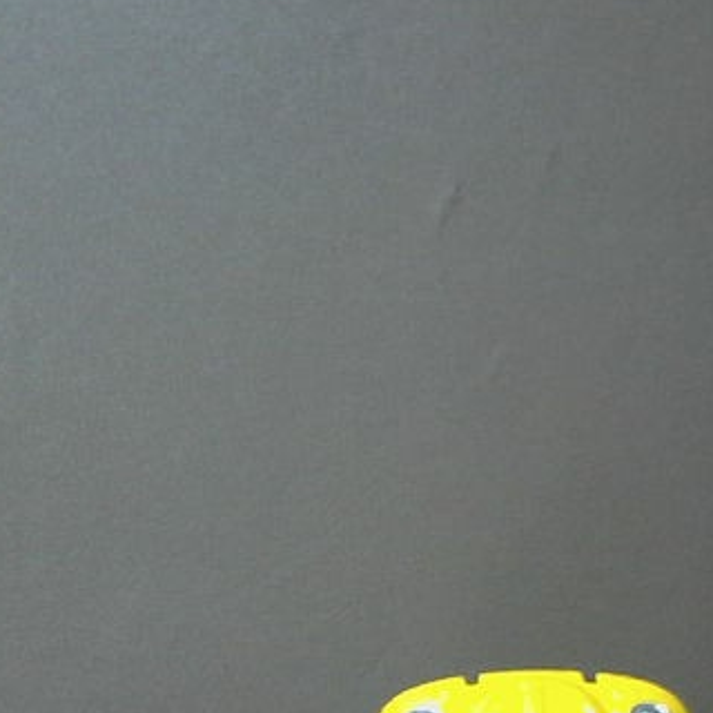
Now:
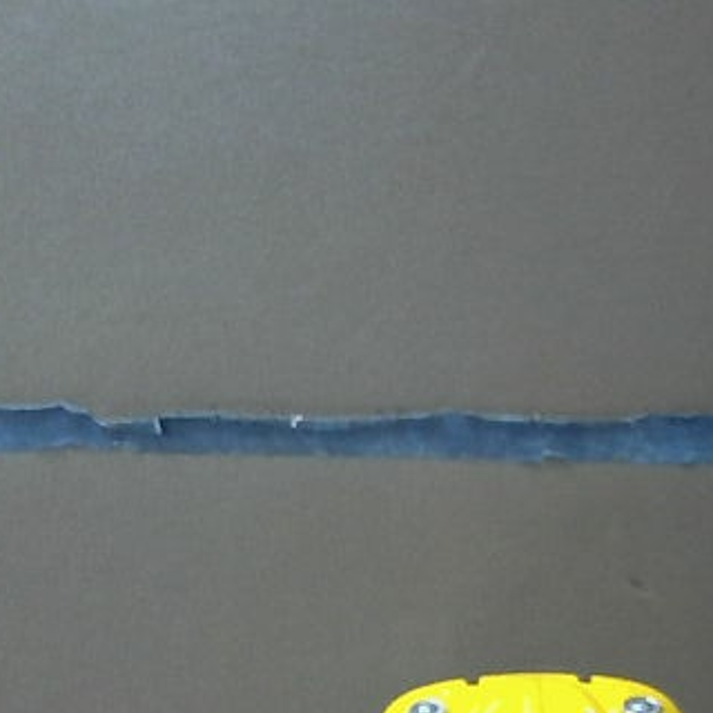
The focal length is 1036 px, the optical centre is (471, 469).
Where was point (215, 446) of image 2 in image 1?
out of view
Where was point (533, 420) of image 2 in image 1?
out of view
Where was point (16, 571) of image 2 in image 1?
out of view
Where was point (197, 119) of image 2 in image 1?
[189, 428]
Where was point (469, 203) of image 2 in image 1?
[488, 530]
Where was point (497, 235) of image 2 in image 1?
[520, 566]
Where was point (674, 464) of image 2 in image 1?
out of view
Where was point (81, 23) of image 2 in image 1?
[58, 313]
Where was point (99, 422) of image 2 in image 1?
out of view
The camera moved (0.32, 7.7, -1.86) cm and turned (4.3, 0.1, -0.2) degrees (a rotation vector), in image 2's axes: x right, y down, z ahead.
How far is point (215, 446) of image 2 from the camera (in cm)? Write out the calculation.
Same point in image 1: out of view, so can't triangulate
Depth ≈ 19.5 cm
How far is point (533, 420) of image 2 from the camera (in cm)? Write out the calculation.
Same point in image 1: out of view, so can't triangulate
Depth ≈ 19.5 cm
